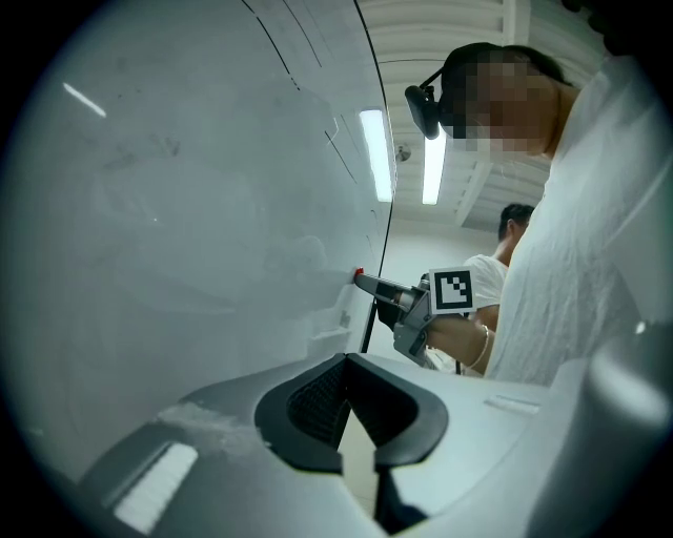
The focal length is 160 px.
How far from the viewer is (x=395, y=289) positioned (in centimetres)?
23.2

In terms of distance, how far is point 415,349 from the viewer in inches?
8.37

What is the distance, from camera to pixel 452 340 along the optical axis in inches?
7.13

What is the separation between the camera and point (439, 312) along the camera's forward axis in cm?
18.1

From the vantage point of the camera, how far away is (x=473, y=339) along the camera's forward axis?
16.6 centimetres

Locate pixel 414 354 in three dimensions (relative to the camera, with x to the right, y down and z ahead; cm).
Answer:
(11.8, 13.0, 21.4)

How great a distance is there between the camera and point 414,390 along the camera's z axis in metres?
0.055

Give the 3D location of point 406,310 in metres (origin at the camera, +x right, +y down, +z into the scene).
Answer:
(0.102, 0.060, 0.223)

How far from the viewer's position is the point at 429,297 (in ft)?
0.633

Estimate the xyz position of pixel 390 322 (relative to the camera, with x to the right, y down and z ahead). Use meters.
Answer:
(0.096, 0.095, 0.277)

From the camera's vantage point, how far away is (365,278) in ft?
0.873

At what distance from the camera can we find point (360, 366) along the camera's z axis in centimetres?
8.5
